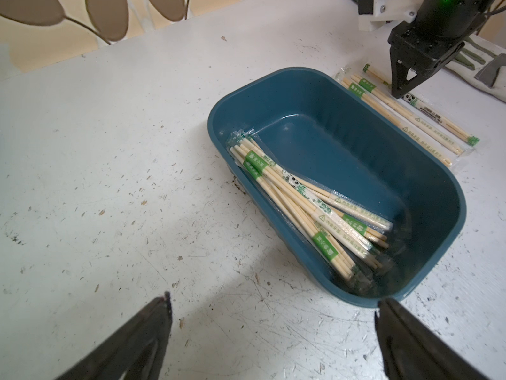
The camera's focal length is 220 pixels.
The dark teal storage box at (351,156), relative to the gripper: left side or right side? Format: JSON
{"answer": "right"}
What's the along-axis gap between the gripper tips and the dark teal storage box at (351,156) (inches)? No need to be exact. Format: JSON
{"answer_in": 8}
